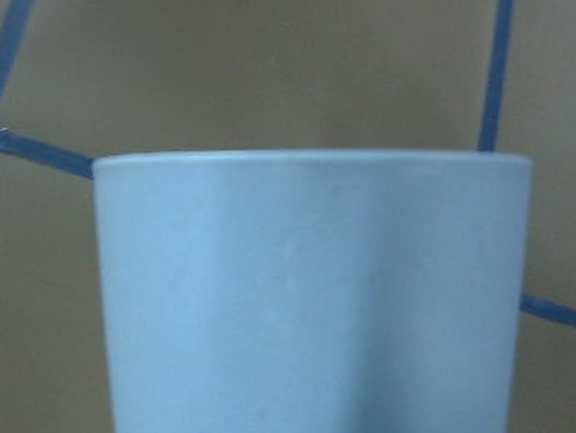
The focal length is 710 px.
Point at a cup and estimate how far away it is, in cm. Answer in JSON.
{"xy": [313, 302], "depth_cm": 10.1}
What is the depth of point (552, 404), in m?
0.358
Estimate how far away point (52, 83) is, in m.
0.320
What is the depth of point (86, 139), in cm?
32.0
